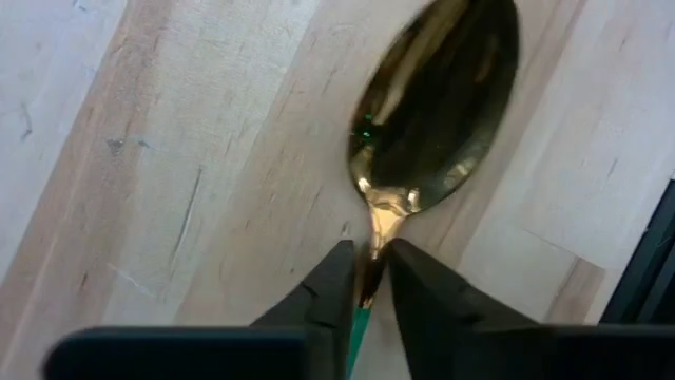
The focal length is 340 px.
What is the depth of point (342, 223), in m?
0.10
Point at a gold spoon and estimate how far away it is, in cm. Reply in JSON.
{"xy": [438, 100], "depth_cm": 9.9}
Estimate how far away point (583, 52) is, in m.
0.11
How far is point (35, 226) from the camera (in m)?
0.09
